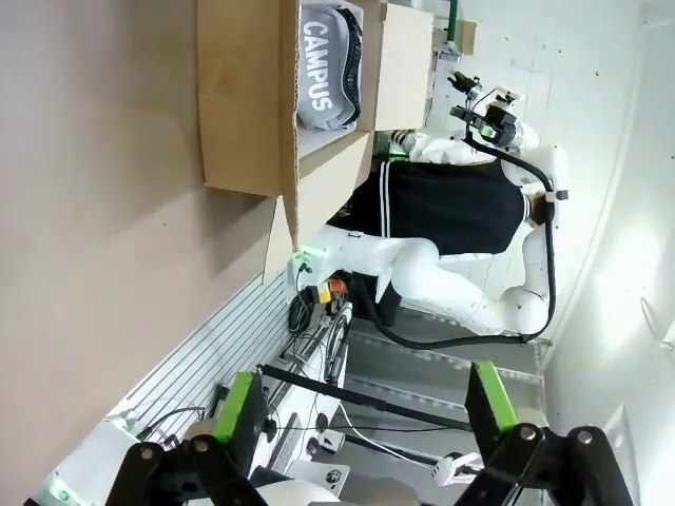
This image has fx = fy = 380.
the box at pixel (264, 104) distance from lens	0.3 meters.
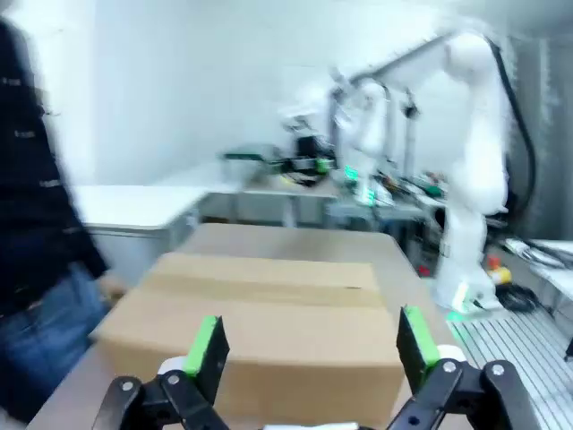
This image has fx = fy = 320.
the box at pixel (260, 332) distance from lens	0.3 meters.
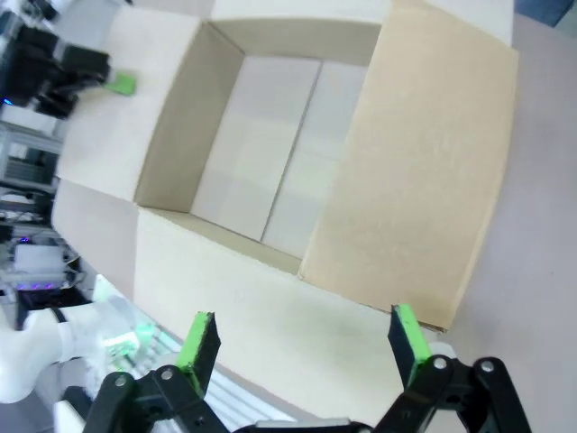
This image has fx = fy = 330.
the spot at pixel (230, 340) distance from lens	0.3 meters.
